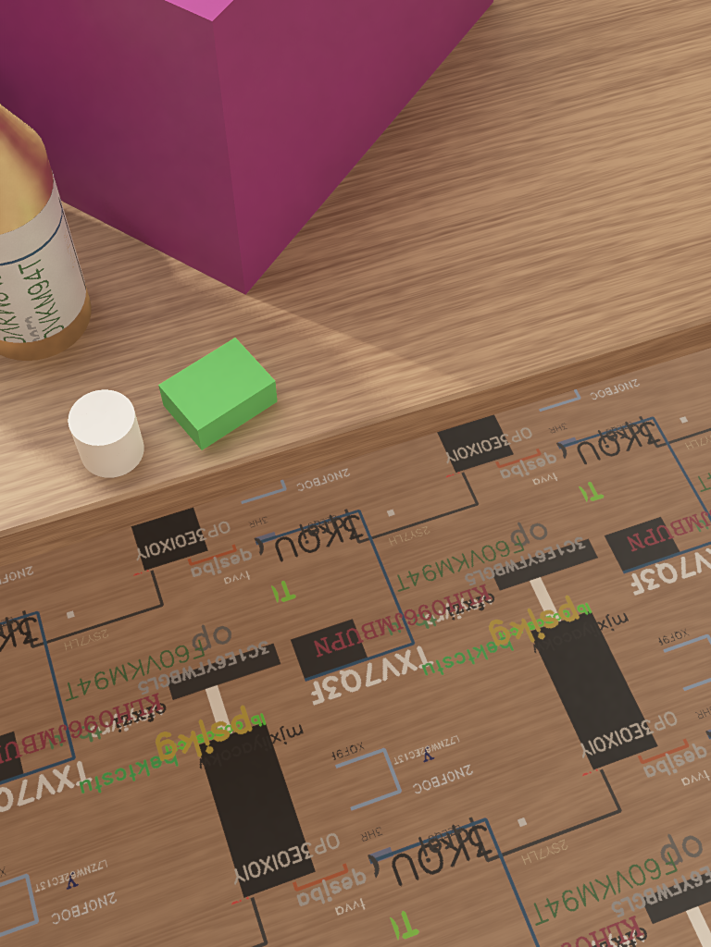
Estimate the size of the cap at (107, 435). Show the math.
Physical size: about 4.1 cm
Opposite edges: (92, 391), (121, 475)
Size in pixels = sqrt((121 - 92)^2 + (475 - 391)^2) = 89 px
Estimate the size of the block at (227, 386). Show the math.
Physical size: about 4.7 cm
Opposite edges: (176, 420), (261, 365)
Size in pixels = sqrt((261 - 176)^2 + (420 - 365)^2) = 101 px
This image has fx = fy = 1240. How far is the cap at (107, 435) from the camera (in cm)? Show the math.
Distance from the camera = focal length * physical size / size in pixels = 1240 * 4.1 / 89 = 57.1 cm
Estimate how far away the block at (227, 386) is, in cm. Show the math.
Distance from the camera = focal length * physical size / size in pixels = 1240 * 4.7 / 101 = 57.7 cm
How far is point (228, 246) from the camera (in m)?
0.602
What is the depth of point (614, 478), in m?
1.476
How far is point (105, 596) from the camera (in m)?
1.399
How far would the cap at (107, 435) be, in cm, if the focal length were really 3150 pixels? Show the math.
Distance from the camera = focal length * physical size / size in pixels = 3150 * 4.1 / 89 = 145.1 cm
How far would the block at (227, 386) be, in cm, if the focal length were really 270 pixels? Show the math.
Distance from the camera = focal length * physical size / size in pixels = 270 * 4.7 / 101 = 12.6 cm
